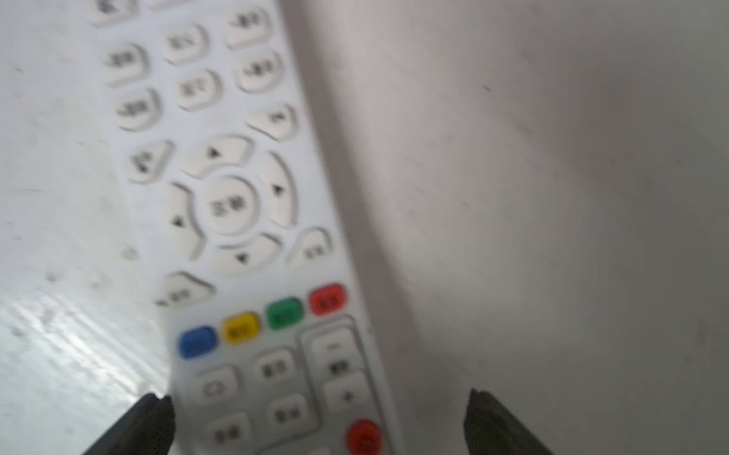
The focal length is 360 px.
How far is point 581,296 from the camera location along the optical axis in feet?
0.38

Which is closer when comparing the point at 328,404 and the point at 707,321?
the point at 328,404

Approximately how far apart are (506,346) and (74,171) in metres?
0.13

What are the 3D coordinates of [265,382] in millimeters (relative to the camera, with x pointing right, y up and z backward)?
(-24, -34, -85)

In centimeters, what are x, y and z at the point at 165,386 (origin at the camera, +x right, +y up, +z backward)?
(-5.6, -4.2, -9.7)

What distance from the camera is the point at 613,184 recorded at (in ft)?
0.38

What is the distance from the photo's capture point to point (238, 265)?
0.270 feet

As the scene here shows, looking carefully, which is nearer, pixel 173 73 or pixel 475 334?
pixel 173 73

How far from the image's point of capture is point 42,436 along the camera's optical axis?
91 mm

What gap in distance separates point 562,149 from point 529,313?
0.05m

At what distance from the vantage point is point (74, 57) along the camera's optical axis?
8.9 cm

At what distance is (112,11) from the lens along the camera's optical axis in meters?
0.08

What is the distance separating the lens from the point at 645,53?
0.12m

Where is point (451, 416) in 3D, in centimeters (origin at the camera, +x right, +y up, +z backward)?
(2.4, -5.0, -11.0)

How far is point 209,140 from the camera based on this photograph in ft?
0.27

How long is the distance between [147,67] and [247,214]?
0.04m

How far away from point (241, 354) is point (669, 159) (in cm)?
13.2

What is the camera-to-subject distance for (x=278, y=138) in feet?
0.28

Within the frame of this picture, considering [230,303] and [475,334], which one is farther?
[475,334]

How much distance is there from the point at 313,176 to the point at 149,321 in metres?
0.06
